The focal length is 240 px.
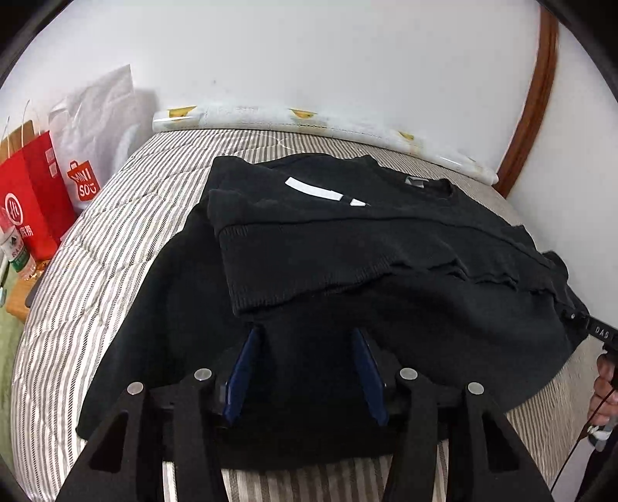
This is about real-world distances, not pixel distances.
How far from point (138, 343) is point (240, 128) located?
418mm

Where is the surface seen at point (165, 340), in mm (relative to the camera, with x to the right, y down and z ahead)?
(-70, 38, 99)

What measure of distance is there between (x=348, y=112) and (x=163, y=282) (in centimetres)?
49.8

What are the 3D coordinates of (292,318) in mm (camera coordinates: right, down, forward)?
(-7, 26, 115)

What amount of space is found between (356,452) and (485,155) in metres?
0.805

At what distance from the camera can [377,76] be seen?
0.369m

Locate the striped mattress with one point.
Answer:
(116, 232)

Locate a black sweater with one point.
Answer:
(386,247)

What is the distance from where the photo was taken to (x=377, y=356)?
8.3 cm

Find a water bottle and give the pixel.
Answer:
[16,251]

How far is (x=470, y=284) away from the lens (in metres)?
0.155

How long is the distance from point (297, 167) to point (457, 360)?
268mm

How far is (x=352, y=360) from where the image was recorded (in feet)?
0.346

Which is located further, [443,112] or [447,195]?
[443,112]

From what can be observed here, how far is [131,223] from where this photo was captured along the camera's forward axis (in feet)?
0.608

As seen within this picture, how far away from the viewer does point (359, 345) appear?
0.097m

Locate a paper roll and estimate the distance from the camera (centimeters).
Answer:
(309,120), 38.9 centimeters

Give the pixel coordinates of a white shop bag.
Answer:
[97,147]

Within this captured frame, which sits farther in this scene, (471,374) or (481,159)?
(481,159)

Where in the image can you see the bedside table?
(19, 301)

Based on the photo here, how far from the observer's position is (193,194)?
0.229 meters

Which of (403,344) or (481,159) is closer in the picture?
(403,344)

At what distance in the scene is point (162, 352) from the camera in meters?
0.094
